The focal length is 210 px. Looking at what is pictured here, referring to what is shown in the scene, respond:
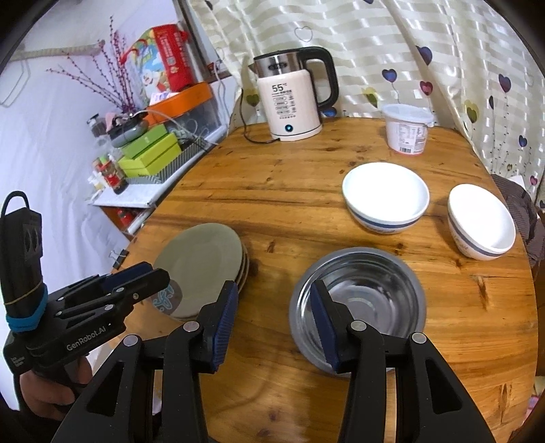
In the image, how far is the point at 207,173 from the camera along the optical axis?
49.7 cm

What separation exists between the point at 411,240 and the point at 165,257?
35.3 cm

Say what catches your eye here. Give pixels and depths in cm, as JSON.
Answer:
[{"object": "steel bowl", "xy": [368, 296], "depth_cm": 20.2}, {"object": "plates", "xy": [201, 259], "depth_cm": 28.5}]

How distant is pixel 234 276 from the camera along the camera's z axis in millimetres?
231

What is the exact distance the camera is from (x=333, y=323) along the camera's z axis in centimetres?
8.0

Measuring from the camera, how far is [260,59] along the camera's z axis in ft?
1.205

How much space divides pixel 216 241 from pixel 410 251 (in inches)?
10.25

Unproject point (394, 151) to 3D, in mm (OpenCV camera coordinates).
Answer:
(264, -174, 374)

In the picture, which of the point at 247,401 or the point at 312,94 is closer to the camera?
the point at 247,401

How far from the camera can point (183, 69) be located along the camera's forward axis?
1.806ft

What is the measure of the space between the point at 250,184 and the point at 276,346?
11.98 inches

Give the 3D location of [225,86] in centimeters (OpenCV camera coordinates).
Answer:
(-18.2, -56.7, 66.3)

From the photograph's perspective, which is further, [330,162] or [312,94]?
[312,94]

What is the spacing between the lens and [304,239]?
0.930 ft

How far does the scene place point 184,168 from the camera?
0.610m

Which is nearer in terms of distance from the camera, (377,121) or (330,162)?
(330,162)

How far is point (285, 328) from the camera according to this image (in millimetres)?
209

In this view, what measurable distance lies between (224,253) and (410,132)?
0.399 meters
